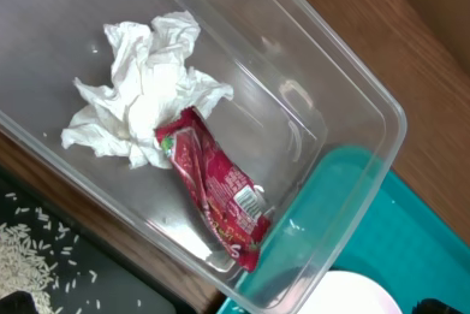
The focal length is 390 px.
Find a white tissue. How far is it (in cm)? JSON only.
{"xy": [156, 89], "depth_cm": 27.5}
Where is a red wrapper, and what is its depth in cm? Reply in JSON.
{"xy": [220, 187], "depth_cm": 31.0}
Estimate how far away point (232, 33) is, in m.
0.348
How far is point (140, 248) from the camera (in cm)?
31.8
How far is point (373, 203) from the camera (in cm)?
40.3
